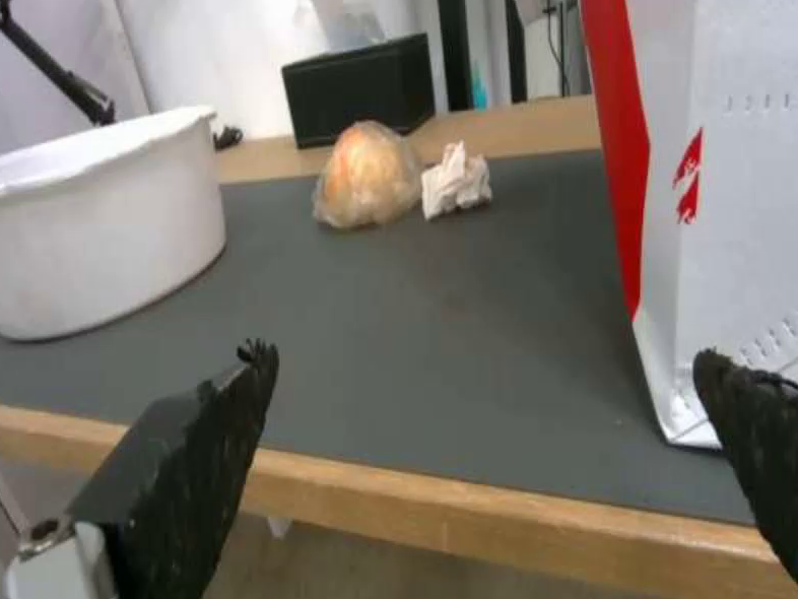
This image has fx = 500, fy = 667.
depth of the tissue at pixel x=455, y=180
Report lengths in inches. 16.4 inches
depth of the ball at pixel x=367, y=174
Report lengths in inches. 16.8 inches
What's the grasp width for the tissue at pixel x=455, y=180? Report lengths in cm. 5.9 centimetres
